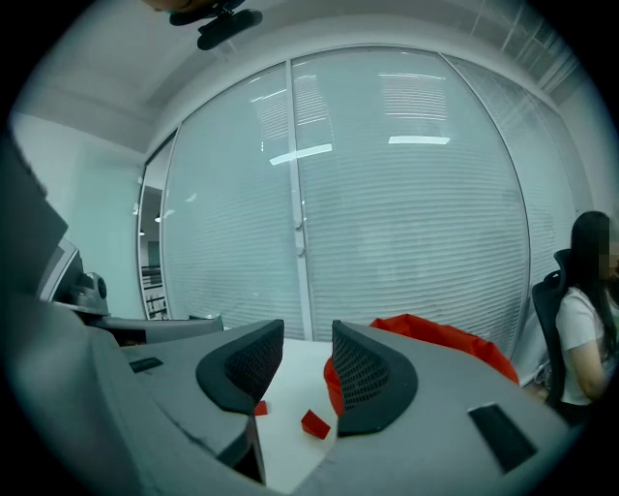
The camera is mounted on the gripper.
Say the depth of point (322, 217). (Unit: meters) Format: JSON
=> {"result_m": 0.483}
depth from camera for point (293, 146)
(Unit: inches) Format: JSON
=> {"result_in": 20.1}
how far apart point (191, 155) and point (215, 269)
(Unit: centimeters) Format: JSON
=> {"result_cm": 77.1}
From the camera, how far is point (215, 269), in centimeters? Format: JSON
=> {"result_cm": 61.2}
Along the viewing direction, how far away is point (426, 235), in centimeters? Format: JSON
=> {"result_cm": 39.0}
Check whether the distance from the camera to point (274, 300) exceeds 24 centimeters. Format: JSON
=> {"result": true}
